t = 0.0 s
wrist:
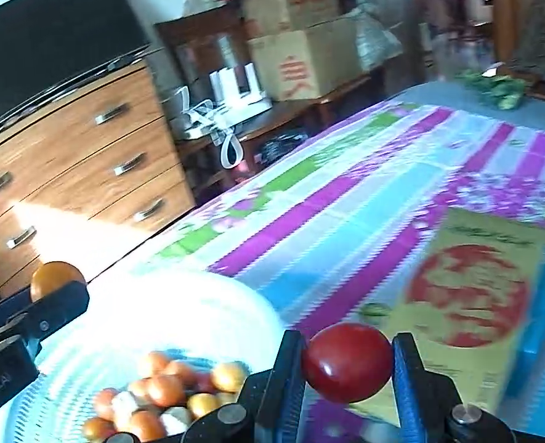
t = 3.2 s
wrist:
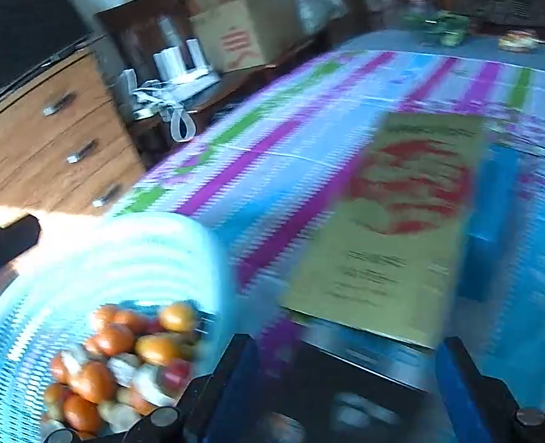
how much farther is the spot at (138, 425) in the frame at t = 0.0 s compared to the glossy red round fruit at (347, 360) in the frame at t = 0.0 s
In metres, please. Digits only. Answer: 0.228
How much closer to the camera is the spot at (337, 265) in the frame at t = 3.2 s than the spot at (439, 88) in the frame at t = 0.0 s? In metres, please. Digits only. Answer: 0.840
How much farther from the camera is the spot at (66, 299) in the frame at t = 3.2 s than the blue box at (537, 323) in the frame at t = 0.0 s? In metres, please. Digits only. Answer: 0.124
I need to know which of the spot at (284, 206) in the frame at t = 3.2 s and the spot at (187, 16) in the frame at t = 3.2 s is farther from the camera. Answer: spot at (187, 16) in the frame at t = 3.2 s
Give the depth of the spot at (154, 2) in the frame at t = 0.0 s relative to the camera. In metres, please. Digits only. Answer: 1.427
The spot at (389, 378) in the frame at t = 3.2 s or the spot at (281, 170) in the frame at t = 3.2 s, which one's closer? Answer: spot at (389, 378) in the frame at t = 3.2 s
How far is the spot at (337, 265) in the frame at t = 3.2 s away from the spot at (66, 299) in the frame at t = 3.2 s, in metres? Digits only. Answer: 0.334
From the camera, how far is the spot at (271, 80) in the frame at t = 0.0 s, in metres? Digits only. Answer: 1.666
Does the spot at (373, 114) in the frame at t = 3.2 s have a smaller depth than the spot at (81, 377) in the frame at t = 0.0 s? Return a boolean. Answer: False
